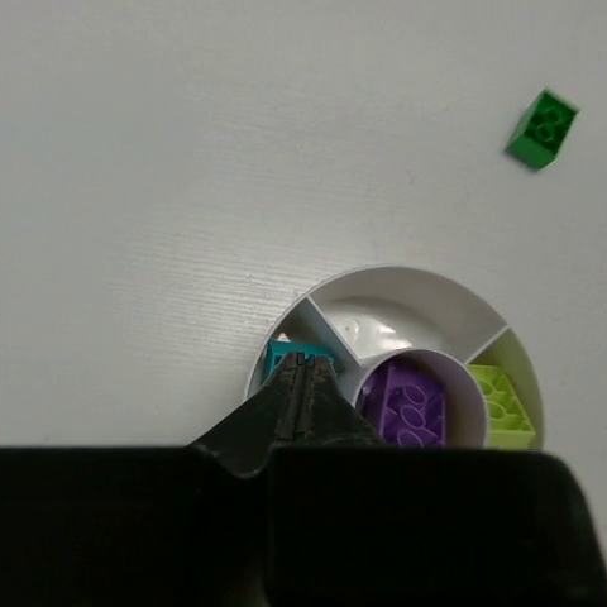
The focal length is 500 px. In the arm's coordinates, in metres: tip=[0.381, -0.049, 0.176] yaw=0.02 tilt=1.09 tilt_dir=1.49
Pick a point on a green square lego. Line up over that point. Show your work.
Green square lego: pixel (541, 132)
Spot straight below the gripper: (265, 386)
Error right in the image: about 0.197 m
Error up in the image: about 0.189 m
Image right, in the arm's axes = (cos(yaw), sin(yaw)) = (cos(0.02), sin(0.02)) = (1.000, 0.020)
Image up, in the arm's axes = (-sin(yaw), cos(yaw)) = (-0.020, 1.000)
Move = error right * image right + error up * image up = 0.197 * (1.000, 0.020) + 0.189 * (-0.020, 1.000) = (0.193, 0.193) m
Target = tip + move = (0.381, -0.049) + (0.193, 0.193) = (0.574, 0.144) m
Length of the move = sqrt(0.193^2 + 0.193^2) = 0.273 m
Lined up to begin with (within 0.02 m)? 0.273 >= 0.02, so no
